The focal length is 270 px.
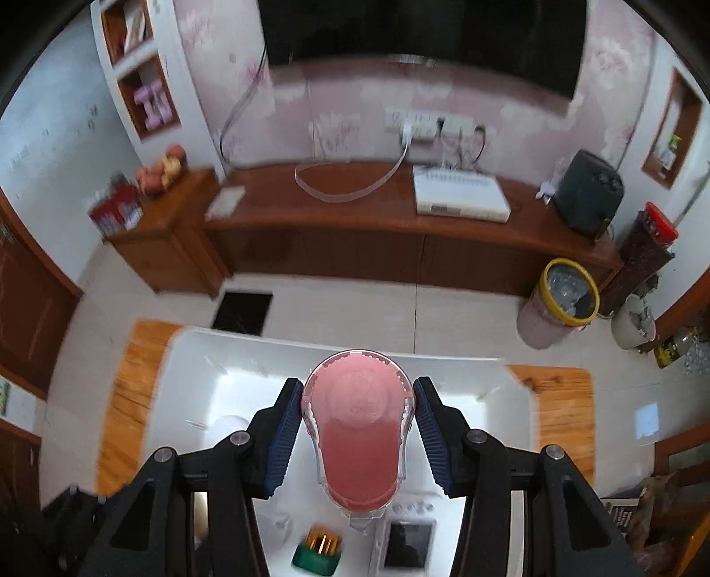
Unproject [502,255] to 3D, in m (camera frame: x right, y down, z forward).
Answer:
(0.499, -0.201, 0.845)

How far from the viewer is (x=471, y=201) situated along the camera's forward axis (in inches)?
30.56

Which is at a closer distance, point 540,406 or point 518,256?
point 540,406

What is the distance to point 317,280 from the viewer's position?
1140 mm

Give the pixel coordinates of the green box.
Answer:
(318, 553)

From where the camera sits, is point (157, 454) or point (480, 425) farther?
point (480, 425)

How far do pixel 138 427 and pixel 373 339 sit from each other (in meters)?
0.83

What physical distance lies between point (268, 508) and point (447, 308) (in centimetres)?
98.0

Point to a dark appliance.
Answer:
(586, 191)

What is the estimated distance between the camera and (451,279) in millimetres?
1023

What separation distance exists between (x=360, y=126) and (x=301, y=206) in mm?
404

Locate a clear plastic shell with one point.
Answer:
(358, 433)

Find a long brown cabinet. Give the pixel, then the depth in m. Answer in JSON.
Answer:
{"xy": [355, 235], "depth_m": 0.881}

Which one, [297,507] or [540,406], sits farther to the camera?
[540,406]

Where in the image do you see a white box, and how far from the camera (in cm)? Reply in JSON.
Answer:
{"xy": [459, 195], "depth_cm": 79.2}

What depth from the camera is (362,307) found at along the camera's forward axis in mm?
1067

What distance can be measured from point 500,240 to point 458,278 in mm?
267

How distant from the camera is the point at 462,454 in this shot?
71 millimetres

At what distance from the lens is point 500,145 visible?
0.82 m

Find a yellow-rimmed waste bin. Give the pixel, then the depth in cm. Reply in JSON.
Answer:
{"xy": [562, 302], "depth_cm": 75.9}

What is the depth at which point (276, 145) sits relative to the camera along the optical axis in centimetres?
95.8

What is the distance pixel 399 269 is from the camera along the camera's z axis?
101.4 centimetres

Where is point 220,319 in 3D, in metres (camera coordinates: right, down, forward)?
(-0.594, 0.027, 1.073)
